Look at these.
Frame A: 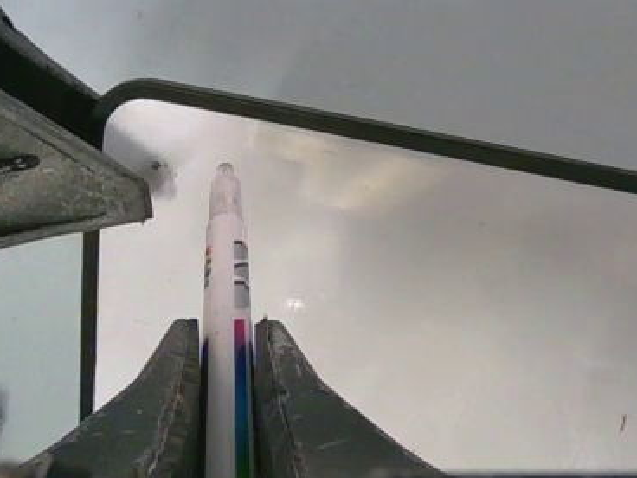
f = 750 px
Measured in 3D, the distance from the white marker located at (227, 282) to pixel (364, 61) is 0.314 metres.
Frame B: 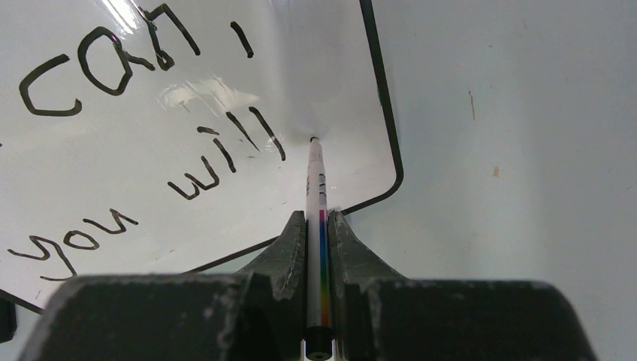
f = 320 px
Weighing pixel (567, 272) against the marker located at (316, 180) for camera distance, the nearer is the marker located at (316, 180).
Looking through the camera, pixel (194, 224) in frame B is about 0.226 metres away.
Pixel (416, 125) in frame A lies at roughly 0.421 metres from the camera.
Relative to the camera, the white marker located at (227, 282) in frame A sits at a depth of 0.144 metres.
